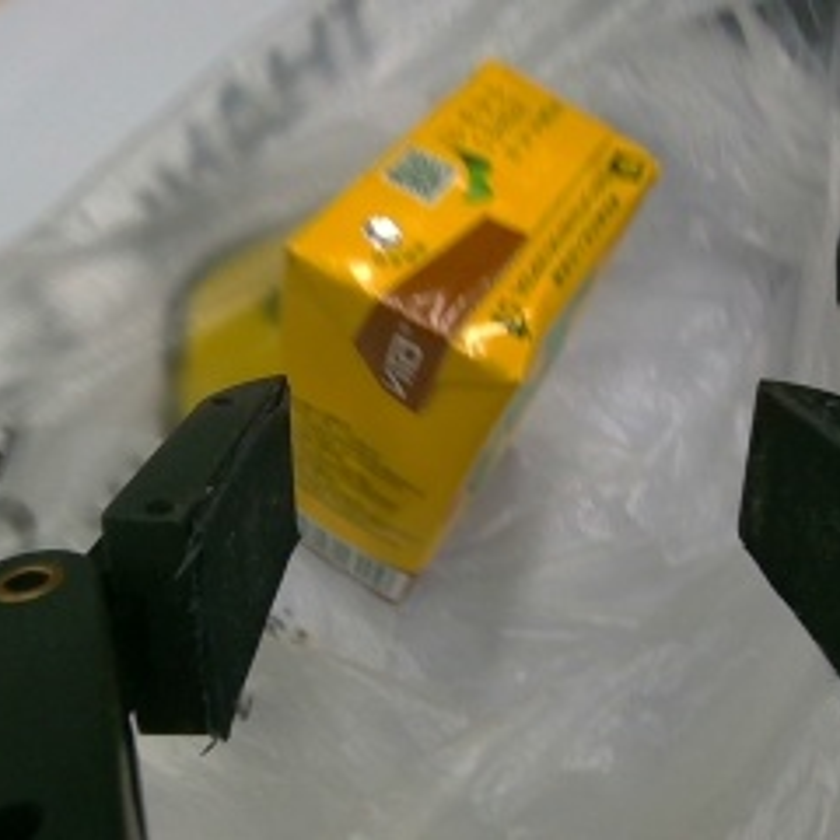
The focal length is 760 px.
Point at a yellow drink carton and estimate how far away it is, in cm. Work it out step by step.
Position in the image: (456, 316)
Edges: (289, 238), (530, 381)
Size in pixels = √((530 - 289)² + (381 - 238)²) = 280 px
Real size ≈ 4.1 cm
Distance = focal length · real size / size in pixels = 760 · 4.1 / 280 = 11.1 cm
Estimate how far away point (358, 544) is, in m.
0.176
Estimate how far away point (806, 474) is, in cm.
9.0
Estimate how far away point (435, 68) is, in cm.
30.4
